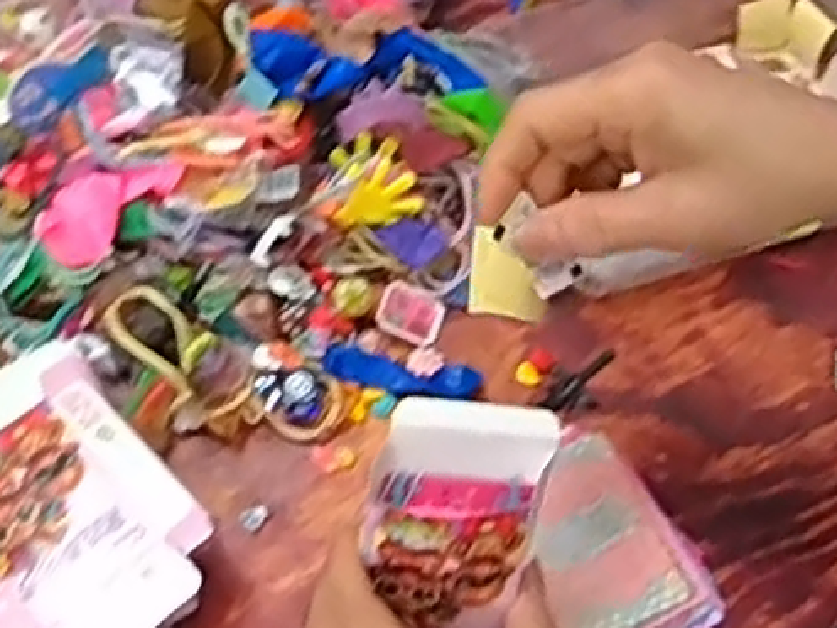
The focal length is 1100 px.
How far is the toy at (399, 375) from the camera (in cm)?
55.5
